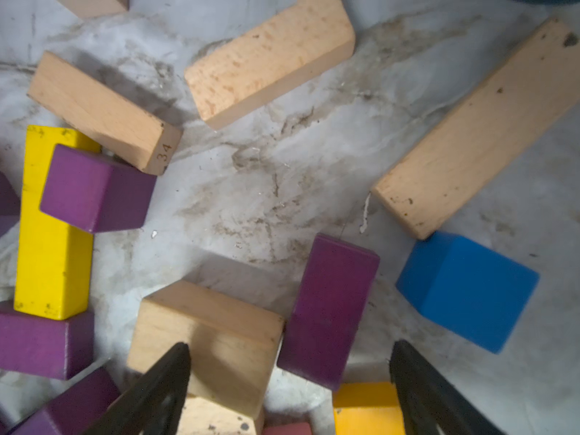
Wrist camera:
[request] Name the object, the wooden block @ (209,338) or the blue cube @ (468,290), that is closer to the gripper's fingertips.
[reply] the wooden block
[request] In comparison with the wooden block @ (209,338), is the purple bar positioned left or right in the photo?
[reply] right
